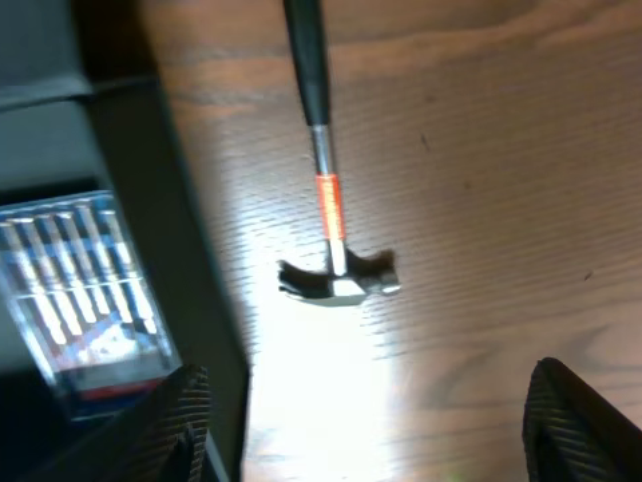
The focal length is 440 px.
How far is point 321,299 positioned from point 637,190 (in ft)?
0.628

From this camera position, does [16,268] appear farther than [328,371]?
No

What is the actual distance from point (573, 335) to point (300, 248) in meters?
0.193

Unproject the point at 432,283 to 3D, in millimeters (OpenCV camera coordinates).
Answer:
(67, 25, 259)

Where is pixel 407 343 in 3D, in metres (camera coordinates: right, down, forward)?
(0.055, 0.065, 0.276)

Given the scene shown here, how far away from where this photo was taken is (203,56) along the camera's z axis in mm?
200

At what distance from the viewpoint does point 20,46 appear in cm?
12.3

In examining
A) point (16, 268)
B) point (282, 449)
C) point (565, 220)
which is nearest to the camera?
point (16, 268)

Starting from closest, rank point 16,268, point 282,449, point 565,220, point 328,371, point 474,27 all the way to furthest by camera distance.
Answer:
1. point 474,27
2. point 16,268
3. point 565,220
4. point 328,371
5. point 282,449

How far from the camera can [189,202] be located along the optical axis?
0.222 metres

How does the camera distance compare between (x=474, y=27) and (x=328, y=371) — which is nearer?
(x=474, y=27)

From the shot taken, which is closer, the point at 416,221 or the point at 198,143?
the point at 198,143

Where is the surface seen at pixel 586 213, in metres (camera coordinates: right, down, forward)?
(0.154, -0.016, 0.249)

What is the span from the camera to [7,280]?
0.230 meters

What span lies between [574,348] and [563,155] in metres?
0.138

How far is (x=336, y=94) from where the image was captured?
0.211 meters

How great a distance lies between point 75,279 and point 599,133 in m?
0.290

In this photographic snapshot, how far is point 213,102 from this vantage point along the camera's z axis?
20.8 centimetres

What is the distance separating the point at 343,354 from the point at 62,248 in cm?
17.0

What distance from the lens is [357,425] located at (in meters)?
0.301

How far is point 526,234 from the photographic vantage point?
0.251m

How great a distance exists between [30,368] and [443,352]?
0.828 feet

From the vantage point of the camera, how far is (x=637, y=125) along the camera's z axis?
0.753ft
